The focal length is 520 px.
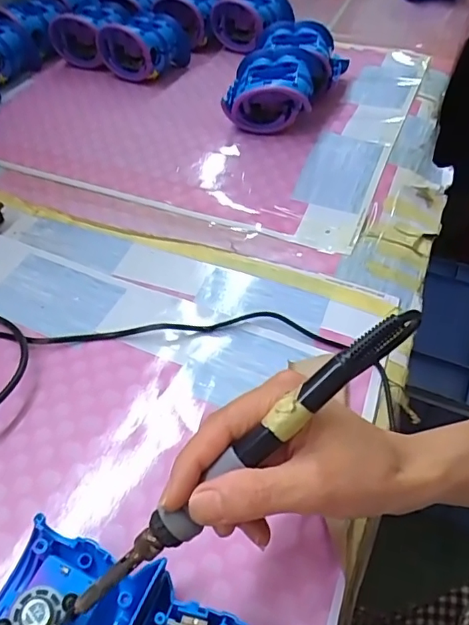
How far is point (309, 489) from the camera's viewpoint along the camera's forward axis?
8.85 inches

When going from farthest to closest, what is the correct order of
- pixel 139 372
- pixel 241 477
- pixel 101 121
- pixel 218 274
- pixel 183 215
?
1. pixel 101 121
2. pixel 183 215
3. pixel 218 274
4. pixel 139 372
5. pixel 241 477

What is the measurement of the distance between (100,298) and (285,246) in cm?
17.4

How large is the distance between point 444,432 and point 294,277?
198 millimetres

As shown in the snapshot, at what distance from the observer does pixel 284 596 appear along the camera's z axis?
0.969ft

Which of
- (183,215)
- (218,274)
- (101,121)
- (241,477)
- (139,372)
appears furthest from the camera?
(101,121)

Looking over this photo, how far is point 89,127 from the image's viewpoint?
0.59 m

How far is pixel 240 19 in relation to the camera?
0.68 meters

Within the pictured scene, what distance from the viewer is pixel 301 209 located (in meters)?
0.51

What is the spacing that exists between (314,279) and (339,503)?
24.7cm

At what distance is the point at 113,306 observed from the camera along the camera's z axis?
0.44m

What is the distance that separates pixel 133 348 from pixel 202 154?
248 millimetres

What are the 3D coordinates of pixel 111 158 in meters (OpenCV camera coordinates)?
(-0.134, -0.169, 0.565)

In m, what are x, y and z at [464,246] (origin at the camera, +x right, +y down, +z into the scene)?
(0.628, -0.180, 1.418)

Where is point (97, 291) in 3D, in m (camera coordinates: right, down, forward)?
(-0.119, -0.018, 0.450)

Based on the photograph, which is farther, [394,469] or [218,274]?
[218,274]

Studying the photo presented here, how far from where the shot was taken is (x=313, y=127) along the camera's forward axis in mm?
571

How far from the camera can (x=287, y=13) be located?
2.197ft

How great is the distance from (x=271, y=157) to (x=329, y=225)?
0.11 meters

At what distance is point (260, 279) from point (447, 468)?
231mm

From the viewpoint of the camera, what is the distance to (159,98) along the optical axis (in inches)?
24.76

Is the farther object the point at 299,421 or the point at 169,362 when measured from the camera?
the point at 169,362

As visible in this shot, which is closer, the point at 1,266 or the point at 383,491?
the point at 383,491
